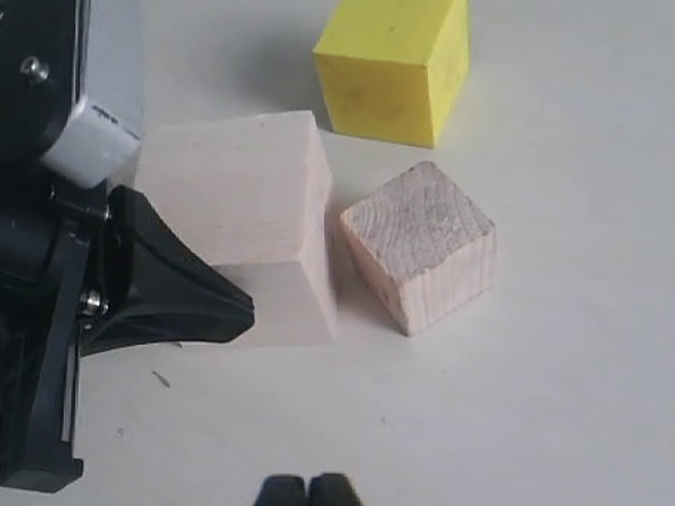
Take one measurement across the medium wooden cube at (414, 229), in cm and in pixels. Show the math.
Physical size ≈ 6.9 cm
Opposite edges: (383, 183), (464, 304)
Size in pixels = √((464 - 383)² + (304 - 183)²) = 146 px
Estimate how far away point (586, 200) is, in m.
0.359
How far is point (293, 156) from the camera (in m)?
0.313
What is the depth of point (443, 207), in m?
0.317
